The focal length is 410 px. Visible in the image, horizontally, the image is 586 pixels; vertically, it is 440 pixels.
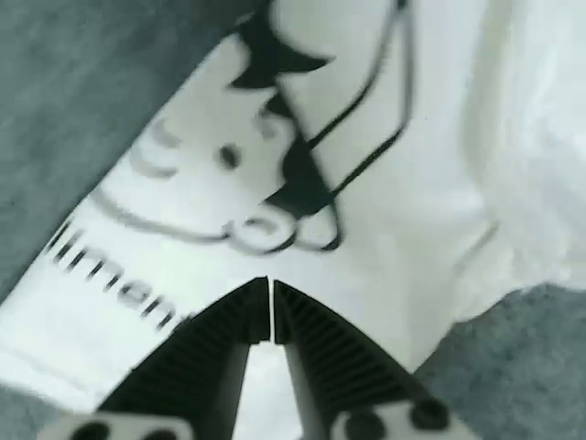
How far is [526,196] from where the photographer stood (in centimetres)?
16.3

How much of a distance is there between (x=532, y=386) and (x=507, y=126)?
5.04 inches

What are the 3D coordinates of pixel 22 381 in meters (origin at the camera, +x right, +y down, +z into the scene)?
(-0.134, 0.080, 0.206)

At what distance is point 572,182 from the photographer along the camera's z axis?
15.9cm

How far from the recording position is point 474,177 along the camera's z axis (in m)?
0.16

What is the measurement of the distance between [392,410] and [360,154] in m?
0.10

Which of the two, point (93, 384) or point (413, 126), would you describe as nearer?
point (413, 126)

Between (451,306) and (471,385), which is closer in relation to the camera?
(451,306)

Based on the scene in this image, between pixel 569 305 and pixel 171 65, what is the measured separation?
195mm

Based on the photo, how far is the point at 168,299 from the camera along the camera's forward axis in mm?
189

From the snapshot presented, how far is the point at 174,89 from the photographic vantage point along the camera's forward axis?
0.16 metres

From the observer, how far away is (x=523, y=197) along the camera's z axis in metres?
0.16

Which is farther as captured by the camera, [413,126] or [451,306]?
[451,306]

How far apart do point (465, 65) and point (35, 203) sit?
0.589ft

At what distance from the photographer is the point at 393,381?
8.7cm

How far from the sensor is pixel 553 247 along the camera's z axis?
170 mm

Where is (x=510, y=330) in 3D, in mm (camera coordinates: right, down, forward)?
(100, 50, 189)

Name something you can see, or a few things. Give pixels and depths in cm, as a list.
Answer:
- drawing (302, 175): 16.1 cm
- shirt (449, 137): 15.6 cm
